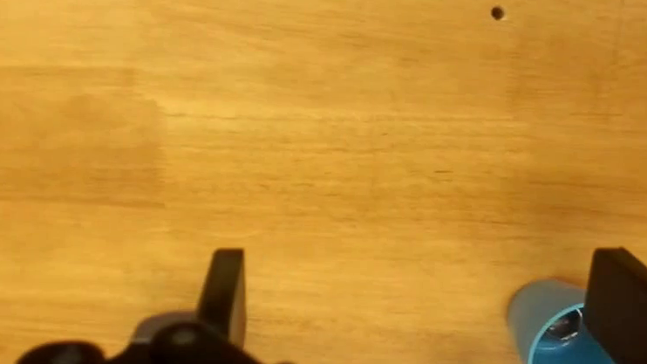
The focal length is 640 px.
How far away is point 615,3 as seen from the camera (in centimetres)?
42.7

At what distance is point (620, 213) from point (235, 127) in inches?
10.66

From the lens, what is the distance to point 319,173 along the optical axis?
448mm

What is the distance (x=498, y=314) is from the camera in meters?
0.458

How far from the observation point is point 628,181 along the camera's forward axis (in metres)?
0.440

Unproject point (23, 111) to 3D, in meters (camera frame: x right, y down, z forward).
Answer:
(-0.210, -0.050, 0.445)

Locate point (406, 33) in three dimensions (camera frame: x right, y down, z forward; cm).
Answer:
(5.5, -9.9, 43.3)

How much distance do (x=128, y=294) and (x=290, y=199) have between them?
0.454ft

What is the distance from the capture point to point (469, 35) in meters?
0.432

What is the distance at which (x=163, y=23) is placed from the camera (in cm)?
43.6

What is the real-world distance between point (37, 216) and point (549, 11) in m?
0.380

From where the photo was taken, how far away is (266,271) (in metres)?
0.457

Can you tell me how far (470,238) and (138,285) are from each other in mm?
241

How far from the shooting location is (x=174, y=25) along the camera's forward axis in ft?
1.431

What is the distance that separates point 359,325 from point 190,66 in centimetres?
21.8

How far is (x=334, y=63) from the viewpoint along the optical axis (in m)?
0.437

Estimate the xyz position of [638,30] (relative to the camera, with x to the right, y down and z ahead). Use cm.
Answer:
(20.6, -9.9, 42.8)

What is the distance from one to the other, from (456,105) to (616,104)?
105 mm
